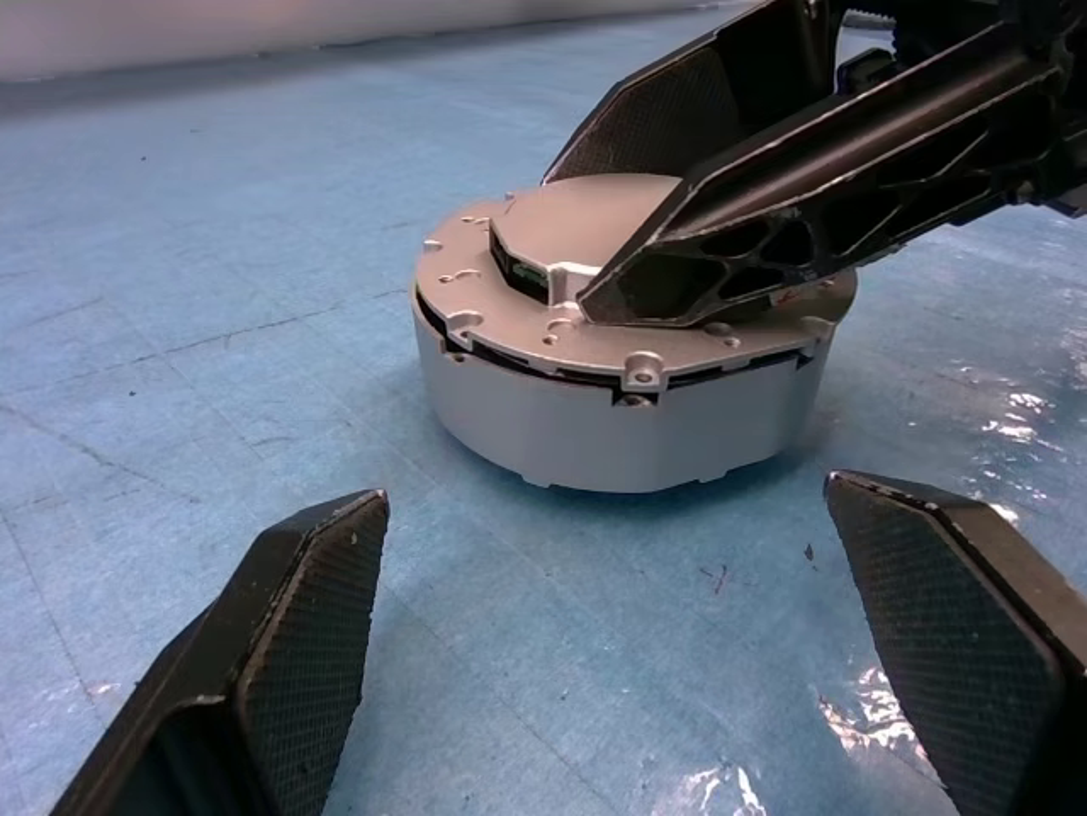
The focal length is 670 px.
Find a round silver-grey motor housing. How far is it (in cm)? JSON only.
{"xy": [568, 400], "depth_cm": 11.7}
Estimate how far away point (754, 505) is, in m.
0.140
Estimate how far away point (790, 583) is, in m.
0.124
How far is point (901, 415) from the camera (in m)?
0.165
